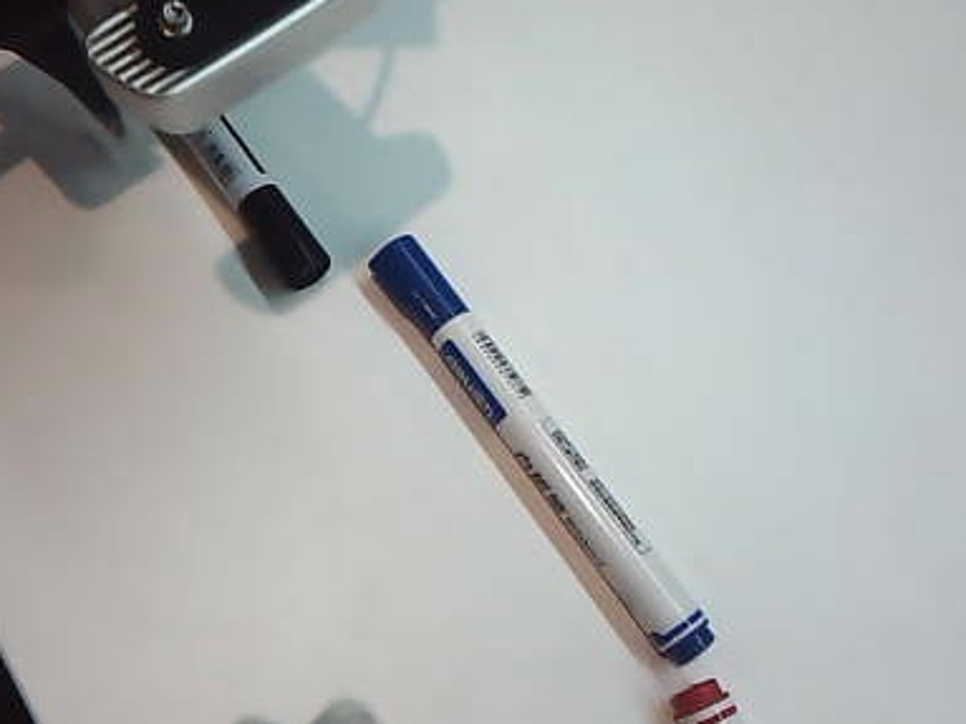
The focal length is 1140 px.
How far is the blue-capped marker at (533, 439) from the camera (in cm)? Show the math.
Real span ≈ 14.2 cm
Opposite edges: (387, 246), (697, 654)
Apparent span = √((697 - 387)² + (654 - 246)²) = 512 px
Distance from the camera = focal length · real span / apparent span = 1140 · 14.2 / 512 = 31.6 cm
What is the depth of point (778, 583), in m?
0.32
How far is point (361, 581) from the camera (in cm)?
31.8
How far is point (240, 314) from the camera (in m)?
0.35
